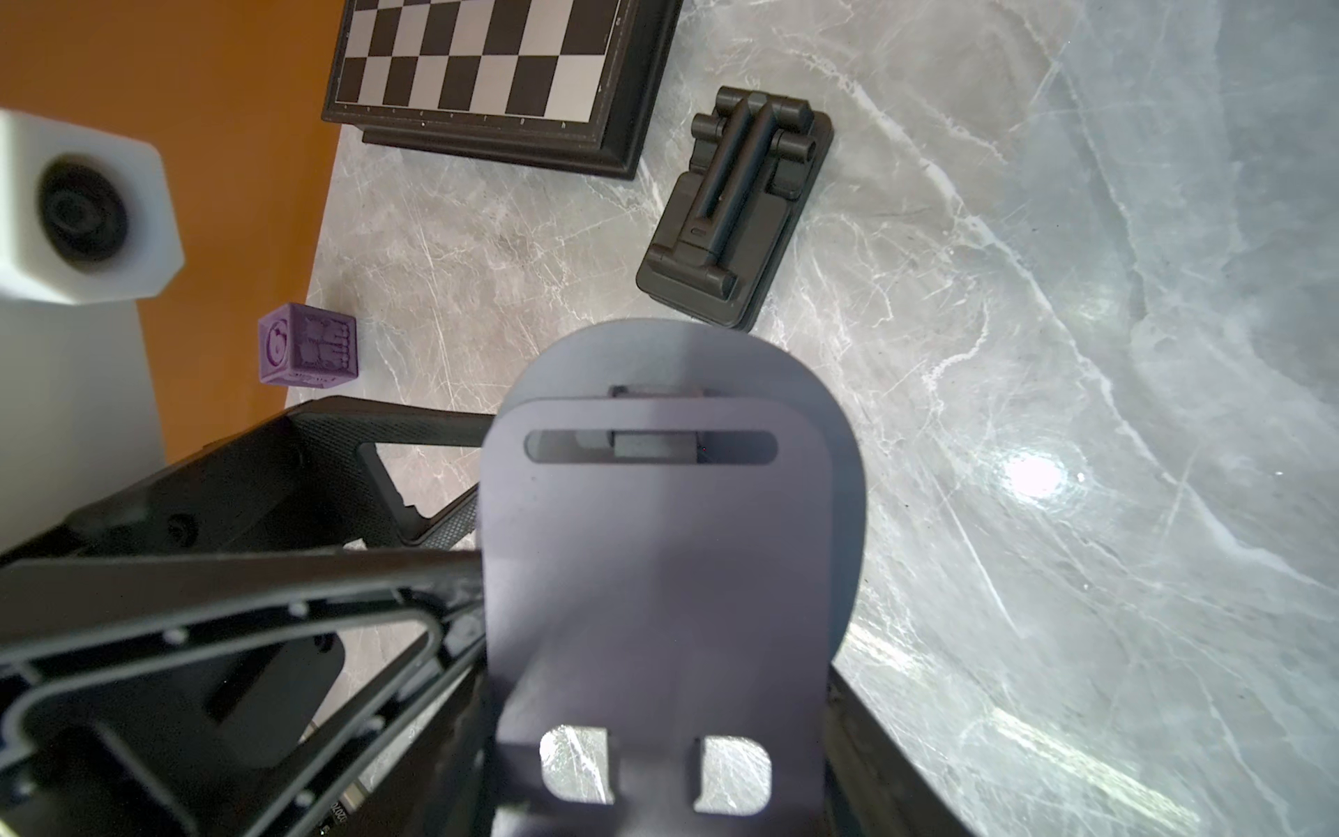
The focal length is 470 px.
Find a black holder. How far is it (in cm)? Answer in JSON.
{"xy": [760, 149], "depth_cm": 23.7}
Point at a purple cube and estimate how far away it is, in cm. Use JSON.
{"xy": [309, 338], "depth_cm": 40.3}
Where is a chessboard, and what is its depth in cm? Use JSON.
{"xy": [527, 82], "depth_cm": 29.9}
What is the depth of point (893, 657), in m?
0.223
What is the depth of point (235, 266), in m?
0.487
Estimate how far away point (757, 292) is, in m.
0.249
